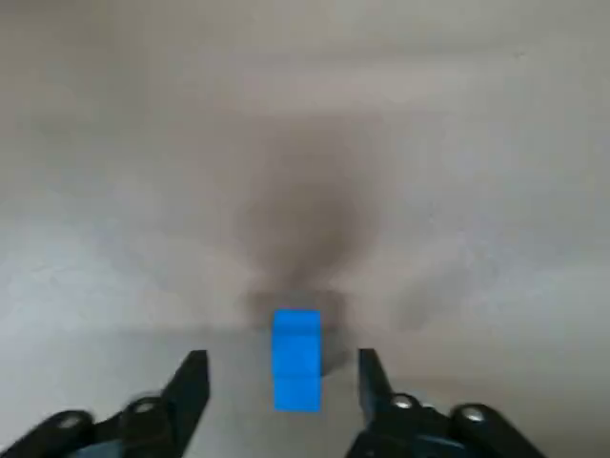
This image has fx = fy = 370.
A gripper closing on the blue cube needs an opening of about 1.9cm.
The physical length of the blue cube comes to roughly 4.1cm.
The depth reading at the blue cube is 13.7cm.
